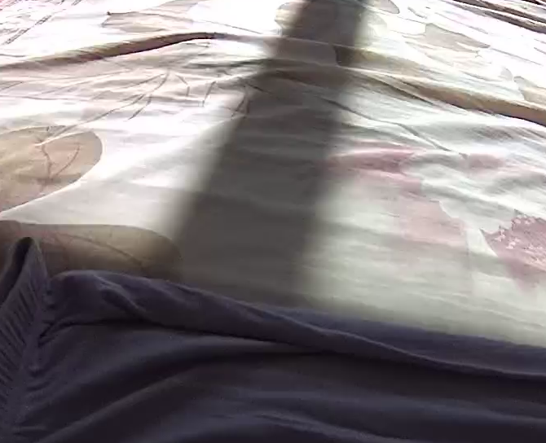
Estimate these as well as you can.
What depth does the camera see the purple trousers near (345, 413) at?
21.2 cm
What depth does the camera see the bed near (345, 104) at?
43.8 cm
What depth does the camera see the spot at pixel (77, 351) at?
21.5 cm
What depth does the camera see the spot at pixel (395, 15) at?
69.0 cm
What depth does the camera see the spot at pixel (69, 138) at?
35.2 cm
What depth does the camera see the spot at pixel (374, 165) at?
37.4 cm
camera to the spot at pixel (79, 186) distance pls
31.4 cm
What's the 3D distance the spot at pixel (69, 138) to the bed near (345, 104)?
19.6 cm
